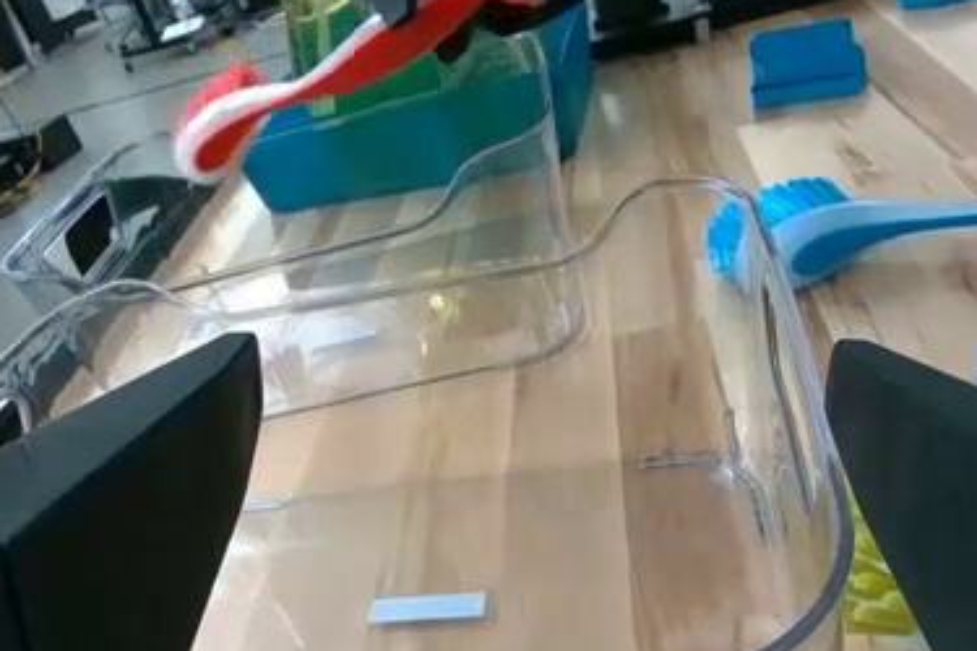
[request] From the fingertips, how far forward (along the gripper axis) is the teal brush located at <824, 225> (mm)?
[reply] 256 mm
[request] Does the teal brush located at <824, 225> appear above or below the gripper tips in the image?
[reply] above
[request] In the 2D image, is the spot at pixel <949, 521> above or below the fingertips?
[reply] below
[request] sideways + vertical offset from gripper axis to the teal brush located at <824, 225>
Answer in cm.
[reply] right 13.8 cm / down 6.6 cm
